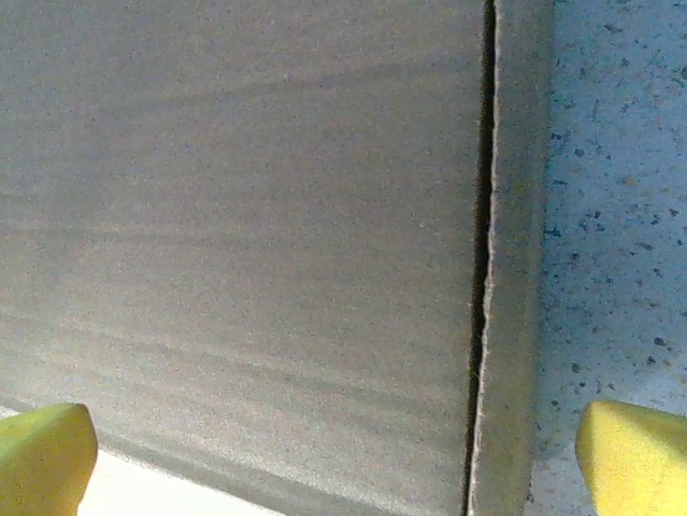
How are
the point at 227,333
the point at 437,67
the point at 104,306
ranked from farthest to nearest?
the point at 104,306, the point at 227,333, the point at 437,67

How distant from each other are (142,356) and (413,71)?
0.11m

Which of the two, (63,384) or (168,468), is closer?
(168,468)

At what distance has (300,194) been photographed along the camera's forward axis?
11.5cm

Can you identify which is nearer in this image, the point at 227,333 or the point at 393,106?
the point at 393,106

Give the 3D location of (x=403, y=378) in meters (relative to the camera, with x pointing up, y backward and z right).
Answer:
(-0.025, -0.104, 0.013)

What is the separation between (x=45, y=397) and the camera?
0.550ft

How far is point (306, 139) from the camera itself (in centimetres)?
11.4

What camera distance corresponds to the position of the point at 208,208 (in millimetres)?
129

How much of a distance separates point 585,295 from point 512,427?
0.05 m

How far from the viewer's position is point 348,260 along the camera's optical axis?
4.32 inches

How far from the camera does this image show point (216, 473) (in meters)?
0.13

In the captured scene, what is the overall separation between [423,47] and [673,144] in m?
0.07

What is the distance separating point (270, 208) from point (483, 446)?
0.07 metres

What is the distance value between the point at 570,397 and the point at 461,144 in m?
0.08

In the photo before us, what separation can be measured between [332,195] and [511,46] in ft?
0.16

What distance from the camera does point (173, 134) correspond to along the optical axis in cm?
13.5

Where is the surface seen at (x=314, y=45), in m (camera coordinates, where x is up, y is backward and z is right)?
(0.050, -0.113, -0.007)

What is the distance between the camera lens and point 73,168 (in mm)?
159

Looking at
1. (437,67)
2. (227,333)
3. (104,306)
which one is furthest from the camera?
(104,306)

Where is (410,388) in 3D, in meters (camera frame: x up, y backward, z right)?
(-0.027, -0.103, 0.014)

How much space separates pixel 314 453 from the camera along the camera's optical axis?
114 millimetres
